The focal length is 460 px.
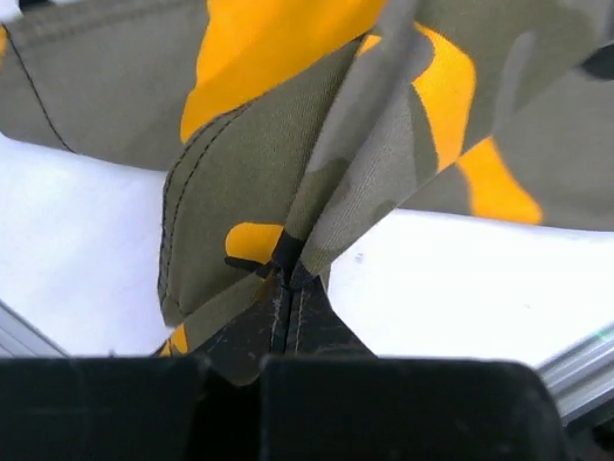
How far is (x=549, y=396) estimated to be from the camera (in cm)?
3.3

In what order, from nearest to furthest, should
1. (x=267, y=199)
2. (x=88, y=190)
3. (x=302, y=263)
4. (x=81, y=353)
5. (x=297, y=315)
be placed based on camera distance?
(x=297, y=315)
(x=302, y=263)
(x=267, y=199)
(x=88, y=190)
(x=81, y=353)

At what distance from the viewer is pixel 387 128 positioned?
156 millimetres

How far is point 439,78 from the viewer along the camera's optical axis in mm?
169

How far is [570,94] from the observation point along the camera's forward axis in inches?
8.22

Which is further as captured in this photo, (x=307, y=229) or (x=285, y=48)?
(x=285, y=48)

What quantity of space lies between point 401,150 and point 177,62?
99 mm

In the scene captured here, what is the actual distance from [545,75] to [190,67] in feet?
0.490

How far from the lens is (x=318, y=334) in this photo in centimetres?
9.2

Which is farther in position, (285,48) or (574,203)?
(574,203)

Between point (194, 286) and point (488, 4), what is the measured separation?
0.516ft

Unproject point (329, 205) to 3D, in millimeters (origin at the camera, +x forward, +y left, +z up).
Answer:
(149, -7, 8)

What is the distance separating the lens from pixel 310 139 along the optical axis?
0.163 metres

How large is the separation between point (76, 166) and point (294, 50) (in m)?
0.110

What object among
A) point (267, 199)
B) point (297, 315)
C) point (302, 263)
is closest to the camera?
point (297, 315)

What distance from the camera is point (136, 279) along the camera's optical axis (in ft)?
0.764

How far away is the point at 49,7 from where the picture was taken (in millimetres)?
173

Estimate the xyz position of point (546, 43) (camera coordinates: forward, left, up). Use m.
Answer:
(0.185, -0.098, 0.076)

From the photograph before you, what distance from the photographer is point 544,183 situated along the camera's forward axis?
0.727 ft

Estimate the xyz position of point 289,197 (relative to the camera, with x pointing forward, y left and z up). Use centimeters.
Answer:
(16.7, 0.6, 1.2)

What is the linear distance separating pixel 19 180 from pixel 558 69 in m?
0.242

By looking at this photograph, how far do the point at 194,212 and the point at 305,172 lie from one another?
0.047 meters

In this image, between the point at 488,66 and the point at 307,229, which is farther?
the point at 488,66
